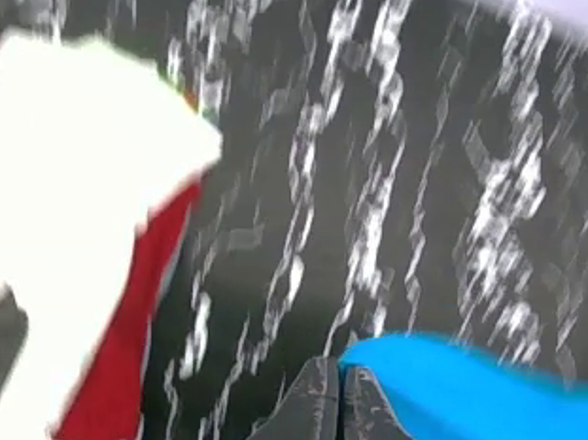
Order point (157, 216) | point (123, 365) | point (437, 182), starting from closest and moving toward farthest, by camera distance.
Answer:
point (123, 365), point (157, 216), point (437, 182)

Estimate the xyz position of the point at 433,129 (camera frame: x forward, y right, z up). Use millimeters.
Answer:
(633, 120, 77)

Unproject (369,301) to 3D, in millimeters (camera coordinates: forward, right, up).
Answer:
(548, 57, -61)

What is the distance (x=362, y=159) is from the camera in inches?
23.67

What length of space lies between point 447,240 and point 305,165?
128 mm

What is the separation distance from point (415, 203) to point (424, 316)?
0.318 feet

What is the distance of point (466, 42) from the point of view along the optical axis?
0.685m

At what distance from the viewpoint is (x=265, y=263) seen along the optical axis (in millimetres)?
541

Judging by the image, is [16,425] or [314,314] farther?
[314,314]

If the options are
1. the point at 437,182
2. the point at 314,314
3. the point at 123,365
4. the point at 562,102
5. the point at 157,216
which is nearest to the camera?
the point at 123,365

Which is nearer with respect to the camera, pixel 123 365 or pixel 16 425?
pixel 16 425

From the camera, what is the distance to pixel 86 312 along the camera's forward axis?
15.70 inches

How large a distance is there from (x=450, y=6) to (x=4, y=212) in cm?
46.9

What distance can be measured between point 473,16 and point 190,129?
14.24 inches

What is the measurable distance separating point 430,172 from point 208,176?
183 millimetres

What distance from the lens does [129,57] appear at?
1.931 ft

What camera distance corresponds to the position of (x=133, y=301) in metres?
0.433

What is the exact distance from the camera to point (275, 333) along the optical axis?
1.705 feet

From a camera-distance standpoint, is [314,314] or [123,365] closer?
[123,365]

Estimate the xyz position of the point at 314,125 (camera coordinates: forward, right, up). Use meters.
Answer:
(0.604, 0.018, 0.075)

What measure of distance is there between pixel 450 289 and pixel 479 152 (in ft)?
0.447

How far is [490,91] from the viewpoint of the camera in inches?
26.30

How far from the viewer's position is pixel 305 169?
584mm
